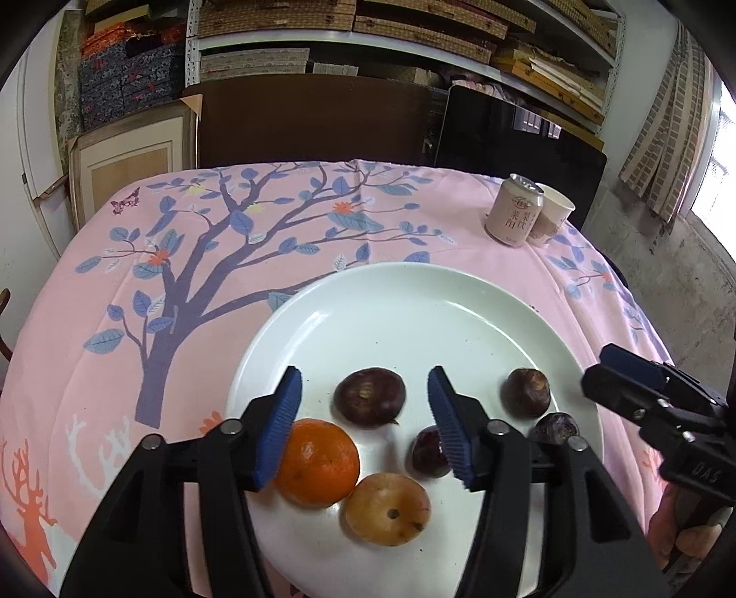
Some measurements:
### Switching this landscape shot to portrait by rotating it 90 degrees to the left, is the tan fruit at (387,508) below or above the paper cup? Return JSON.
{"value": "below"}

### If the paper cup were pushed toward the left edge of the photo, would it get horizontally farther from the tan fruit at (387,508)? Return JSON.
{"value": "no"}

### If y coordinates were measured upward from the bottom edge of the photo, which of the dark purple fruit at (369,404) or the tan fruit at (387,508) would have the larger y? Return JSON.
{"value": "the dark purple fruit"}

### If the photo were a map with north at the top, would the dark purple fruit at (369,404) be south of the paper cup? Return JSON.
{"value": "yes"}

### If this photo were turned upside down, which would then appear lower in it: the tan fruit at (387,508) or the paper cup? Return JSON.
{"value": "the paper cup"}

